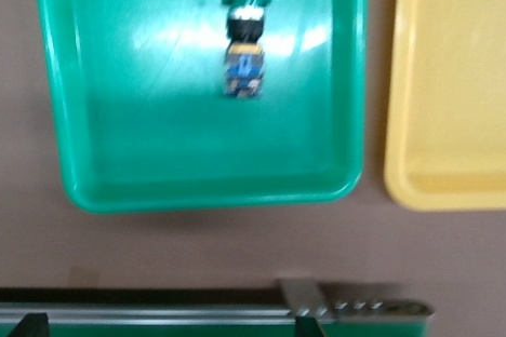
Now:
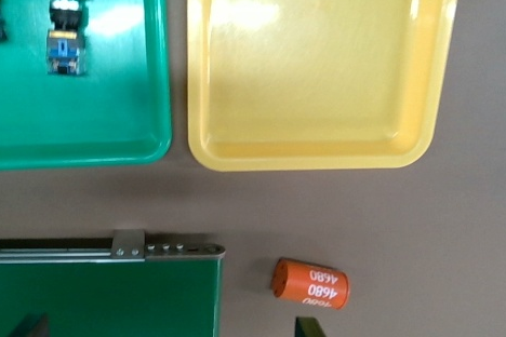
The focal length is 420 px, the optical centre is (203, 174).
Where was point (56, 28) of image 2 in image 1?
[236, 42]
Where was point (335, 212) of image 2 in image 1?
out of view
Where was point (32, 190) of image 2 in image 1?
[186, 232]
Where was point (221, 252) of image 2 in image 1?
[429, 313]
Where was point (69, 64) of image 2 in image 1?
[250, 84]
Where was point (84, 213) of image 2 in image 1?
[244, 259]
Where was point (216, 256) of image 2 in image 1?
[424, 318]
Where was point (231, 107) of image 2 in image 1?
[429, 132]
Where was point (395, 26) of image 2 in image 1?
out of view
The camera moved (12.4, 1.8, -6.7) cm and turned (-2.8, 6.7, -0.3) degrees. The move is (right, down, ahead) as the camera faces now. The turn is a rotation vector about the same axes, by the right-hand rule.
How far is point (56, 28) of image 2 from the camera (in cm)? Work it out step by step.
Match in image 1: (236, 42)
Lens distortion: small
Corrected for the turn = (236, 42) rotated by (2.8, -6.7, 0.3) degrees = (188, 19)
Disparity in x = 188 - 56 = 132 px
Pixels from centre = 188 - 203 = -15 px
Depth = (focal length * move right - pixels from centre * move ahead) / disparity = (420 * 12.4 - (-15) * (-6.7)) / 132 = (5208 - 100.5) / 132 = 5107.5 / 132 = 38.7 cm
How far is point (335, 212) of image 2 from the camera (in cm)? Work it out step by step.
Match in image 1: out of view, so can't triangulate
Depth by eye ~ 49.8 cm
